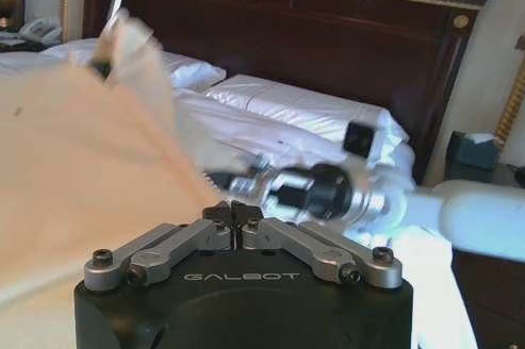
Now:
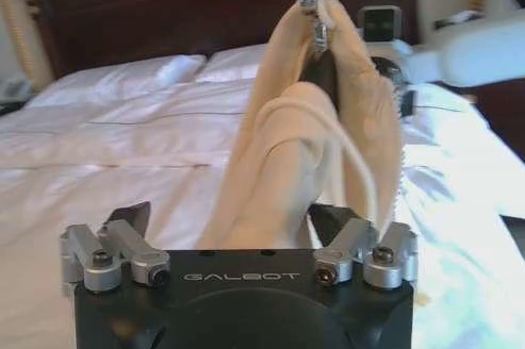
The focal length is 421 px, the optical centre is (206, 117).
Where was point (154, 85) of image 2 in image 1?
[167, 81]
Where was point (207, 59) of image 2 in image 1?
[227, 76]
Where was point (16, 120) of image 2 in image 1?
[26, 61]
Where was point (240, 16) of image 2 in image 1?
[274, 49]
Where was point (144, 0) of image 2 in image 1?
out of view
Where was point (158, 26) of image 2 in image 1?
[196, 27]
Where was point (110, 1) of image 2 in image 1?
out of view
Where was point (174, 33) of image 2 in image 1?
[207, 39]
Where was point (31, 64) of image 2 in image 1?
[68, 13]
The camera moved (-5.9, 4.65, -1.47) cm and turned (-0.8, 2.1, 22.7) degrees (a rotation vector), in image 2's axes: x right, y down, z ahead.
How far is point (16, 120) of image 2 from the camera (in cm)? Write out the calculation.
Match in image 1: (26, 61)
Lens distortion: small
Without the rotation = (26, 61) rotated by (0.8, -2.1, -22.7) degrees = (-1, 132)
Disparity in x = -1 - 16 = -17 px
Pixels from centre = -1 - 206 = -207 px
Depth = (focal length × move right - pixels from centre × move ahead) / disparity = (421 × (-5.9) - (-207) × (-1.47)) / (-17) = (-2483.9 - 304.29) / (-17) = -2788.19 / (-17) = 164.0 cm
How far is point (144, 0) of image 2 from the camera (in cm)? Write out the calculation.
Match in image 1: out of view, so can't triangulate
Estimated depth ≈ 206.5 cm
